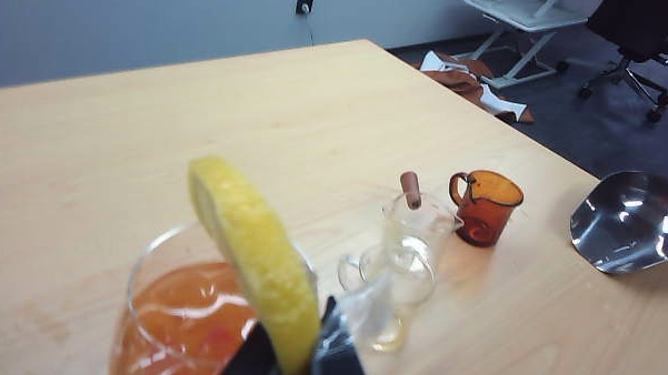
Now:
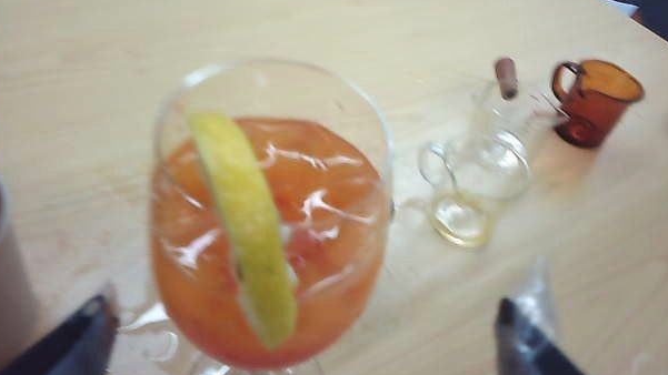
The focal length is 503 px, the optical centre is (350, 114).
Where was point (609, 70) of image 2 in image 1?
[494, 178]
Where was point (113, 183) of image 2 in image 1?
[40, 322]
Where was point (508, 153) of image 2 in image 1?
[416, 260]
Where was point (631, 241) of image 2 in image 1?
[527, 331]
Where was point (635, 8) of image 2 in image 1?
[523, 107]
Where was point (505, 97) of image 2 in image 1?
[411, 206]
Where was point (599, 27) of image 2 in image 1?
[487, 136]
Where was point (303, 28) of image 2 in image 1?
[227, 151]
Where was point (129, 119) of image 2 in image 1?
[54, 254]
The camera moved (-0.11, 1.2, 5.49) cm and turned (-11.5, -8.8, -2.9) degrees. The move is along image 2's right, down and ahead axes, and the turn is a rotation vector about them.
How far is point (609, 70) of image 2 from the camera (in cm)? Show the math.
Match in image 1: (494, 178)
Lens distortion: small
Without the rotation = (494, 178) rotated by (11.5, 8.8, 2.9) degrees = (580, 87)
Parallax in x = 580 - 609 = -29 px
Pixels from centre = 580 - 350 = 230 px
Depth = (focal length · move right - pixels from centre · move ahead) / parallax = (503 · (-0.11) - 230 · 5.49) / (-29) = (-55.33 - 1262.7) / (-29) = -1318.03 / (-29) = 45.4 cm
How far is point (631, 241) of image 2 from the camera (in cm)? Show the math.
Match in image 1: (527, 331)
Lens distortion: small
Without the rotation = (527, 331) rotated by (11.5, 8.8, 2.9) degrees = (595, 240)
Parallax in x = 595 - 631 = -36 px
Pixels from centre = 595 - 350 = 245 px
Depth = (focal length · move right - pixels from centre · move ahead) / parallax = (503 · (-0.11) - 245 · 5.49) / (-36) = (-55.33 - 1345.05) / (-36) = -1400.38 / (-36) = 38.9 cm
